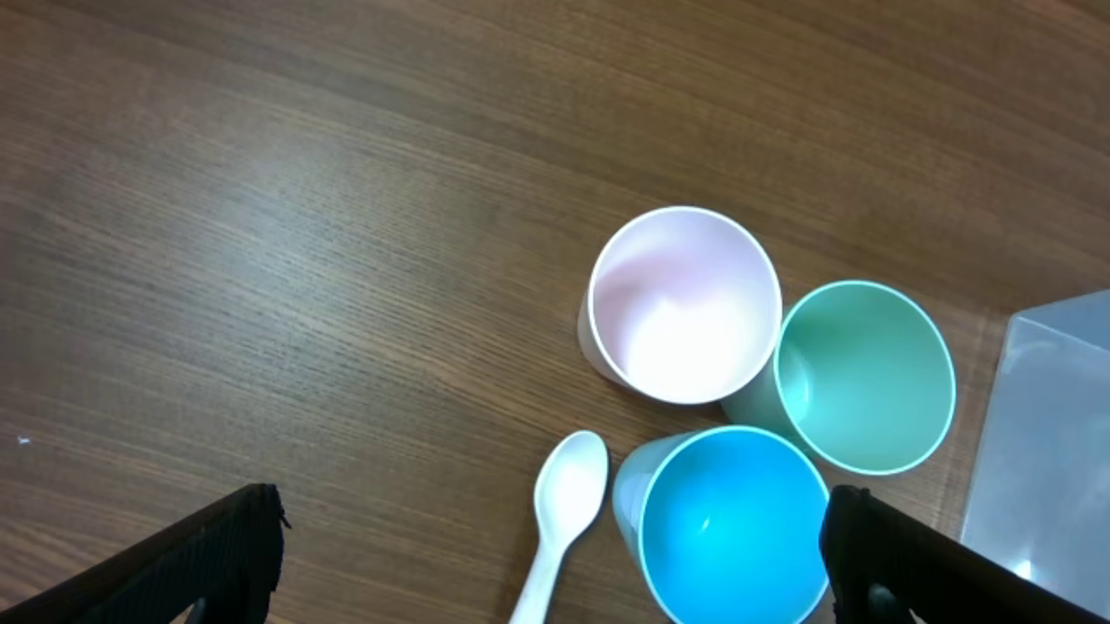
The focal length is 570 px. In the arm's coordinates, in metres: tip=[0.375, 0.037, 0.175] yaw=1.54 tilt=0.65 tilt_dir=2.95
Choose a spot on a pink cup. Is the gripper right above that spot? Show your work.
Pink cup: pixel (680, 318)
Spot straight below the gripper: (508, 450)
Gap right in the image ≈ 0.086 m
Gap up in the image ≈ 0.067 m
Image right, in the arm's axes = (cos(yaw), sin(yaw)) = (cos(1.54), sin(1.54)) = (0.031, 1.000)
Image up, in the arm's axes = (-sin(yaw), cos(yaw)) = (-1.000, 0.031)
Move = gap right × image right + gap up × image up = 0.086 × (0.031, 1.000) + 0.067 × (-1.000, 0.031) = (-0.064, 0.088) m
Goal = tip + move = (0.375, 0.037) + (-0.064, 0.088) = (0.311, 0.125) m
Length of the move = √((-0.064)² + 0.088²) = 0.109 m
Lined up (within 0.02 m)? 0.109 ≥ 0.02, so no
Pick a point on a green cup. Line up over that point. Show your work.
Green cup: pixel (850, 392)
Spot straight below the gripper: (508, 450)
Gap right in the image ≈ 0.161 m
Gap up in the image ≈ 0.029 m
Image right, in the arm's axes = (cos(yaw), sin(yaw)) = (cos(1.54), sin(1.54)) = (0.031, 1.000)
Image up, in the arm's axes = (-sin(yaw), cos(yaw)) = (-1.000, 0.031)
Move = gap right × image right + gap up × image up = 0.161 × (0.031, 1.000) + 0.029 × (-1.000, 0.031) = (-0.024, 0.162) m
Goal = tip + move = (0.375, 0.037) + (-0.024, 0.162) = (0.351, 0.199) m
Length of the move = √((-0.024)² + 0.162²) = 0.164 m
Lined up to begin with (within 0.02 m)? 0.164 ≥ 0.02, so no
